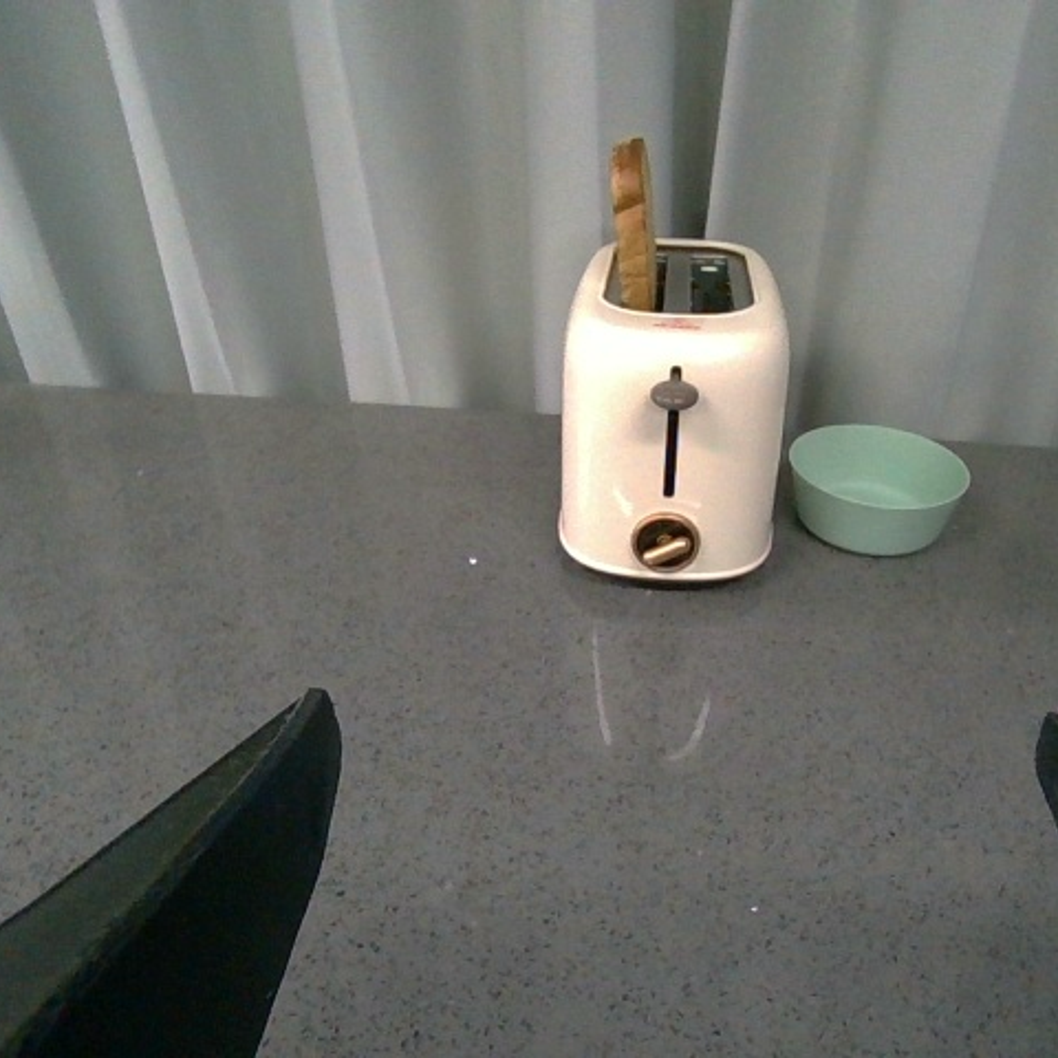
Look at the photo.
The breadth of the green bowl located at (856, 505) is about 0.11 metres.
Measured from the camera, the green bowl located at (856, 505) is 0.55 metres away.
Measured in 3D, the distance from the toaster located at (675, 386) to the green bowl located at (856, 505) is 0.17 metres.
